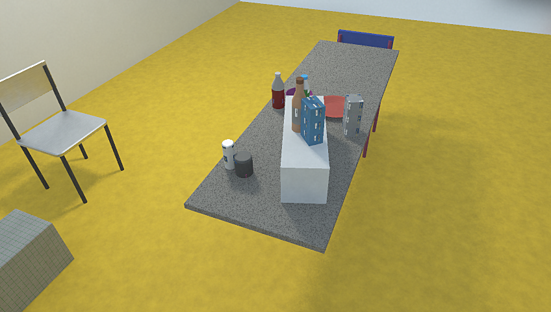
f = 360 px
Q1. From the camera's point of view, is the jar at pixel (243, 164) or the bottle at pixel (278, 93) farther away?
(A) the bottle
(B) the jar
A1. (A) the bottle

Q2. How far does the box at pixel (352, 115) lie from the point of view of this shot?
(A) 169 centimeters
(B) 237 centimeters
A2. (A) 169 centimeters

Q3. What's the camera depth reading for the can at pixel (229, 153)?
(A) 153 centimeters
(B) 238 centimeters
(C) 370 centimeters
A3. (A) 153 centimeters

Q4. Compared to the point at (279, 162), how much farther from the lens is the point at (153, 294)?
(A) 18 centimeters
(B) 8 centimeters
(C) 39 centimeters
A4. (C) 39 centimeters

